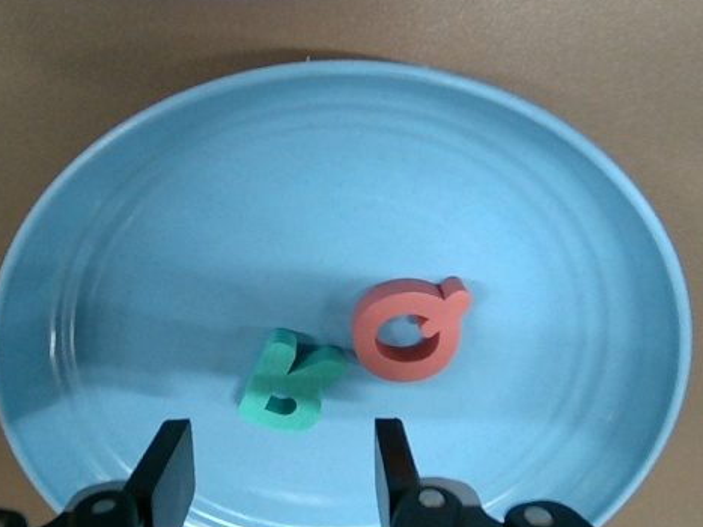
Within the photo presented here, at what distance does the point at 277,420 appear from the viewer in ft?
0.62

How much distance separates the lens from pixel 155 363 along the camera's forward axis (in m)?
0.18

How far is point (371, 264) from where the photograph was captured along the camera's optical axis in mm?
170

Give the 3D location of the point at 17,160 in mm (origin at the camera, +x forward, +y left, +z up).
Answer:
(154, 92, 28)

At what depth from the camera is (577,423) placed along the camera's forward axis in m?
0.19

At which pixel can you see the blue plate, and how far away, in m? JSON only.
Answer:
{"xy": [289, 216], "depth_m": 0.162}

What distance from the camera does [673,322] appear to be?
0.16 m

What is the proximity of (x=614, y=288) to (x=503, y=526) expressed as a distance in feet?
0.27

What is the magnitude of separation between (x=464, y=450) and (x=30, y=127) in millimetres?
170

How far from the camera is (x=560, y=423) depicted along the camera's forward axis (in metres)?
0.20

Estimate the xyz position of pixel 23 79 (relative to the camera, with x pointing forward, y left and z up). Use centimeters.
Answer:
(14.4, 8.5, 4.8)

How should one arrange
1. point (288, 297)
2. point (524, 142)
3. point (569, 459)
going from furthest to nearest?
point (569, 459) → point (288, 297) → point (524, 142)

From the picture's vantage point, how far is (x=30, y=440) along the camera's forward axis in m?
0.17

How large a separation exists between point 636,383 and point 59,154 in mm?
179

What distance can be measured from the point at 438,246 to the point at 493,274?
0.063 ft

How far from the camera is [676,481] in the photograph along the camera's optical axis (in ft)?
0.73

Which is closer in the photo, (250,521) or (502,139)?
(502,139)

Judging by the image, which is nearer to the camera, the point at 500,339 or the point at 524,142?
the point at 524,142
